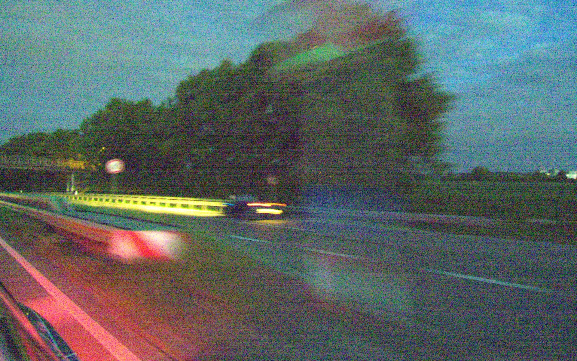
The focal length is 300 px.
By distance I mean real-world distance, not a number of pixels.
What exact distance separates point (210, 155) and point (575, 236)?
88.4 ft

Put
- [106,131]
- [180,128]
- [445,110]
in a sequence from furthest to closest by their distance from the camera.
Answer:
[106,131]
[180,128]
[445,110]

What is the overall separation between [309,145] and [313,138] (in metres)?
2.12

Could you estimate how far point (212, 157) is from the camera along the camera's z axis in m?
30.3

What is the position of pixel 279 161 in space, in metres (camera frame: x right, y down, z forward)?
(-0.34, -1.51, 25.28)

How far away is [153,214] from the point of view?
25.9 ft

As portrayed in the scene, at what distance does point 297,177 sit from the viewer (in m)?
22.9

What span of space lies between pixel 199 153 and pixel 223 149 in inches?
142

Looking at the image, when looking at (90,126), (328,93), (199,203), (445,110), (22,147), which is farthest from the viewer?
(22,147)

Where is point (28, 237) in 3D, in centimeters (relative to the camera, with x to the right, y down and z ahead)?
(-646, 144, 759)

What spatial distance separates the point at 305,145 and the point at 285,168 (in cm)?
461

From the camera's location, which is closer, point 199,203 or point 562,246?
point 562,246

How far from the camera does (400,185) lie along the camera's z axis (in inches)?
717

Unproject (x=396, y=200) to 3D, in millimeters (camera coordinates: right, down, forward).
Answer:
(6474, 1163, 17321)

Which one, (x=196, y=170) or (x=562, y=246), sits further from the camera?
(x=196, y=170)

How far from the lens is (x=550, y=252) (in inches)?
329

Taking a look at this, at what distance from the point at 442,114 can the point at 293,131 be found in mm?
9036

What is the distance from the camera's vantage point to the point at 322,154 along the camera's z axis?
19.6 meters

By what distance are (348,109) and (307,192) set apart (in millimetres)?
20517

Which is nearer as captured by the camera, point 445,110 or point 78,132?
point 445,110

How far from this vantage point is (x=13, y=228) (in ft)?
31.3

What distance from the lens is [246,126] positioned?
22.1 meters

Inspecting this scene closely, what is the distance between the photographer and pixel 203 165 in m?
31.2
